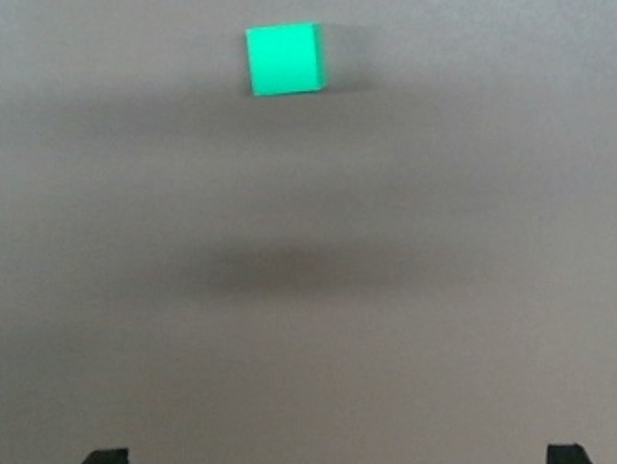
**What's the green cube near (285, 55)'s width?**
3.8 centimeters

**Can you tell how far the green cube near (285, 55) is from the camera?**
I'd say 36.7 centimeters.

